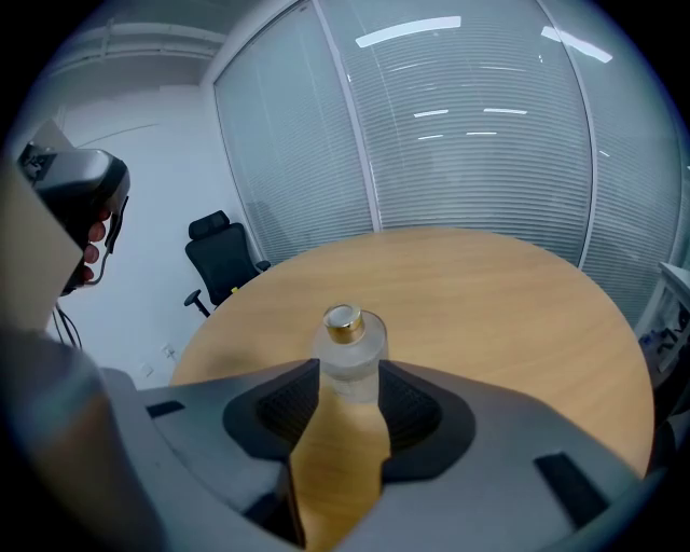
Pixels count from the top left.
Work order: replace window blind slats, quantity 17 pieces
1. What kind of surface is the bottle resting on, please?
A light wood-coloured tabletop
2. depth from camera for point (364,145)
627 millimeters.
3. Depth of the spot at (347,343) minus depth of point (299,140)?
-599 millimeters.
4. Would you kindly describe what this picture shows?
A gripper with black-tipped jaws is positioned around a clear, round bottle with a gold-coloured cap on a table, with a black office chair and glass panels with blinds in the background.
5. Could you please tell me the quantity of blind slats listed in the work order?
17 pieces
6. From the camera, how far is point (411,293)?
289 millimeters.
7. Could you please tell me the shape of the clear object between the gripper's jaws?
Round, like a short cylinder
